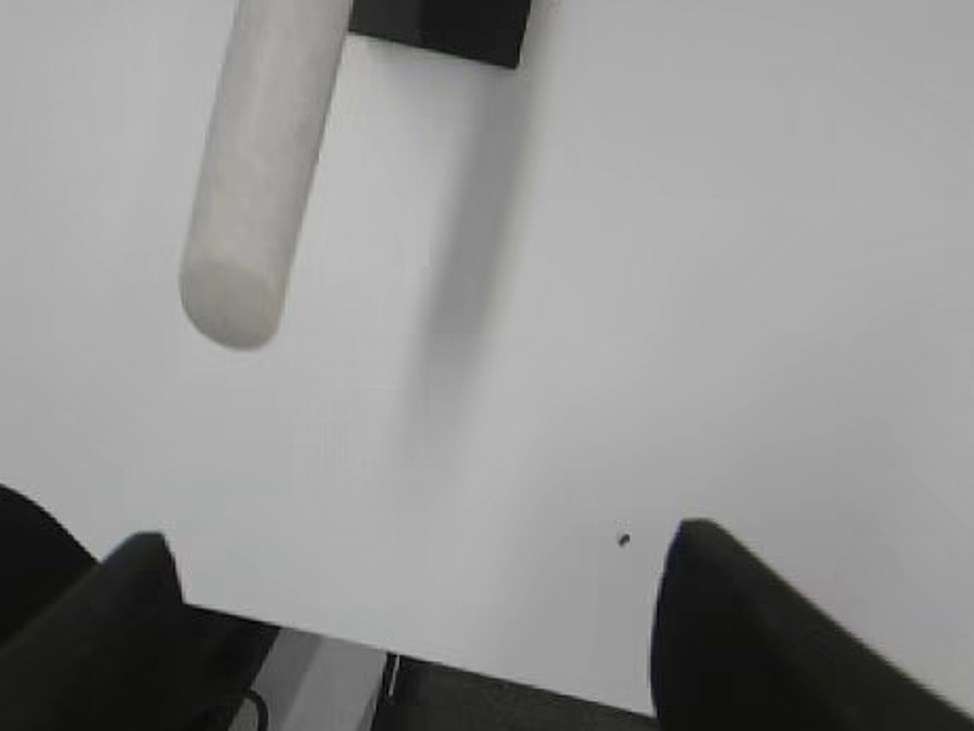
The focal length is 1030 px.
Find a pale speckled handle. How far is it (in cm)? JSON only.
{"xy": [290, 28], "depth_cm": 17.4}
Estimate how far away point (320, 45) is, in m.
0.177
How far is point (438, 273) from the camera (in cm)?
32.3
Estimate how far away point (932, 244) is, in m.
0.317
